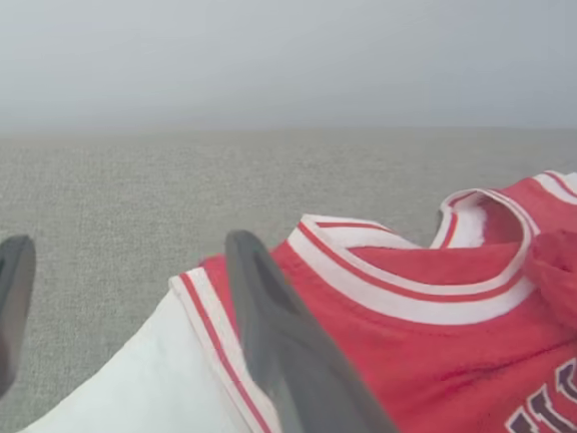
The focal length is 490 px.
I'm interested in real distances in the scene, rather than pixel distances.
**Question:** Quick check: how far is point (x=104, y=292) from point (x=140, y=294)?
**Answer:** About 1.9 centimeters

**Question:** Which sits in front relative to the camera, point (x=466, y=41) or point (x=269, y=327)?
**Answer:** Point (x=269, y=327)

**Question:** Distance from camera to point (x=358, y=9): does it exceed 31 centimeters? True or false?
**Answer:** True

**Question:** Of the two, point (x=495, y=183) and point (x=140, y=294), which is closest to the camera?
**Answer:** Point (x=140, y=294)

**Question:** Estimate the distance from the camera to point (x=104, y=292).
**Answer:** About 24.4 centimeters

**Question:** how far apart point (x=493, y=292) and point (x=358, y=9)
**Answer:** About 36.4 centimeters

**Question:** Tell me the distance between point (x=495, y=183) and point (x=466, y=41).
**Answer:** About 26.6 centimeters

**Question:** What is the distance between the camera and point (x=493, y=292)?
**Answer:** About 26.2 centimeters

